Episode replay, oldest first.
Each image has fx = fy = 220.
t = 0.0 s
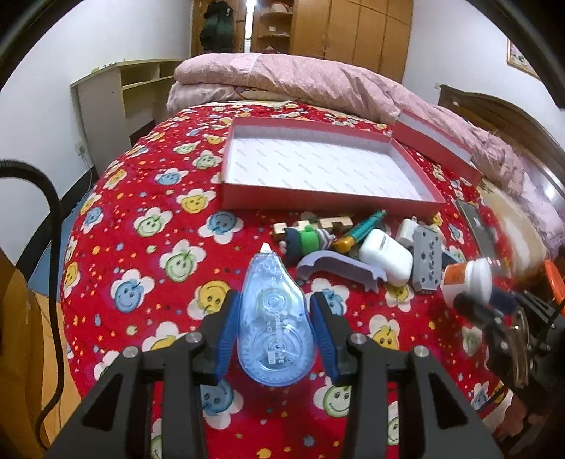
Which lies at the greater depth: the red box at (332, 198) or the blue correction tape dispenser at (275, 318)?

the red box

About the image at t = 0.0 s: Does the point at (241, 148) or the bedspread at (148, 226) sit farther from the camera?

the point at (241, 148)

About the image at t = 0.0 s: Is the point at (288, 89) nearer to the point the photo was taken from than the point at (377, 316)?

no

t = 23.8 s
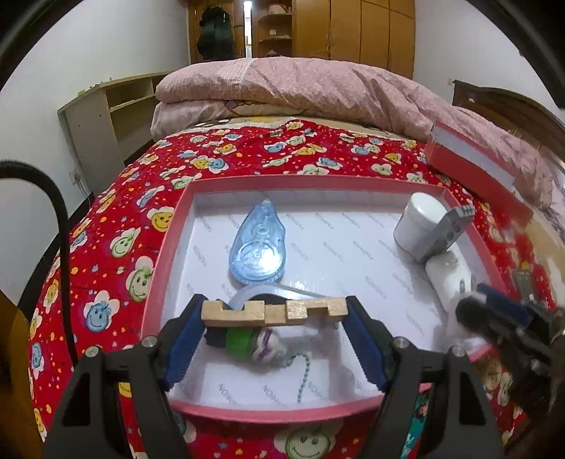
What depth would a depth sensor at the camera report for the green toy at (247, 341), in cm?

10.7 centimetres

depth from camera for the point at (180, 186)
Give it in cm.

24.3 centimetres

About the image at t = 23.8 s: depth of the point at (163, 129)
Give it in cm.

58.0 centimetres

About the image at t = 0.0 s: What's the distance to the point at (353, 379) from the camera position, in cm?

6.3 centimetres

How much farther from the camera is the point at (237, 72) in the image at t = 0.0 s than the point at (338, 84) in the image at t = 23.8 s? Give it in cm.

8.2 centimetres

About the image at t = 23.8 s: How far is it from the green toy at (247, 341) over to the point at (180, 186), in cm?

20.7 centimetres

